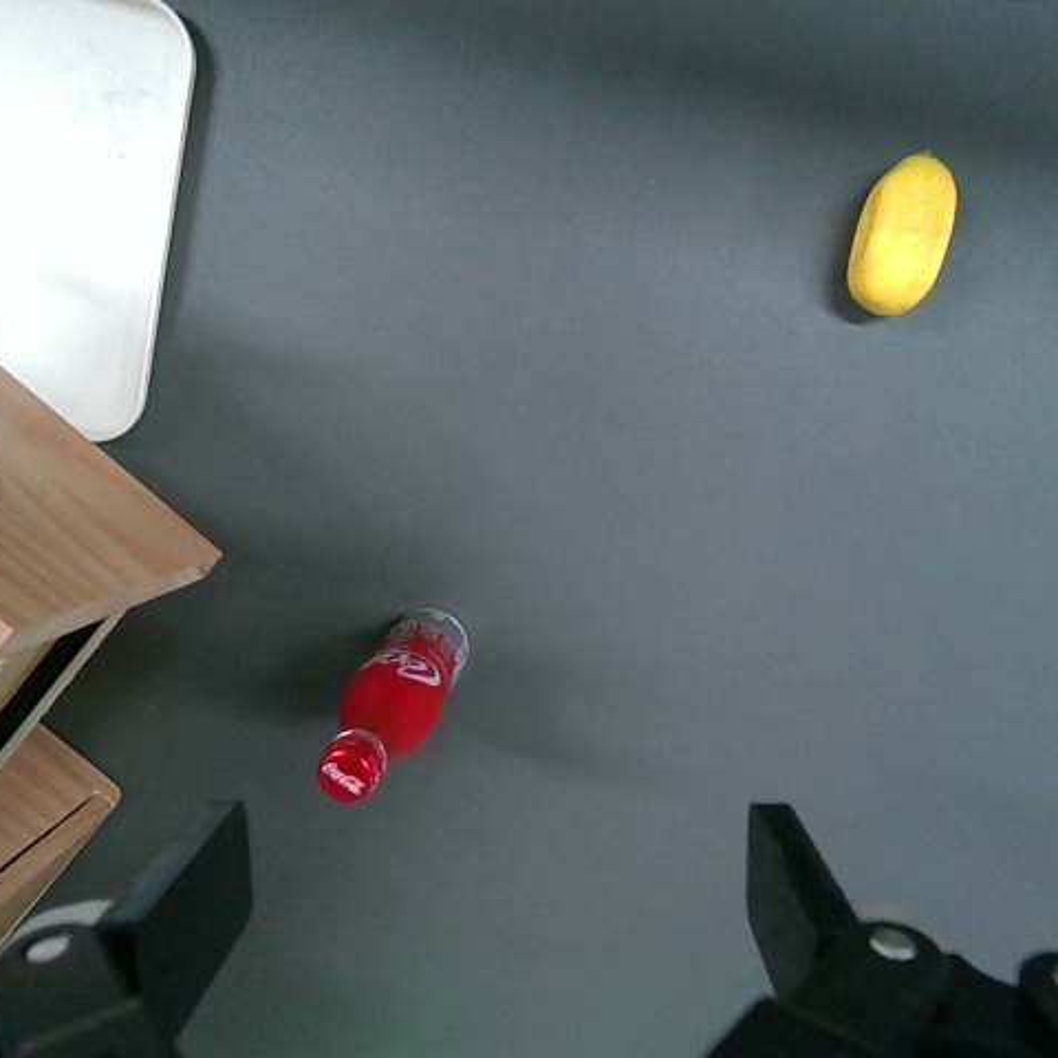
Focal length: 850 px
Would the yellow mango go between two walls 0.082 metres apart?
yes
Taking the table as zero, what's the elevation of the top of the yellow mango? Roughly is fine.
approximately 0.05 metres
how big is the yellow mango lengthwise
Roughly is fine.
approximately 0.09 metres
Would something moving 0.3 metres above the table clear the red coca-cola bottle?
yes
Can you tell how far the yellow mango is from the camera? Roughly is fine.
approximately 0.47 metres
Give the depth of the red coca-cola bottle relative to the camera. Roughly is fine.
approximately 0.43 metres
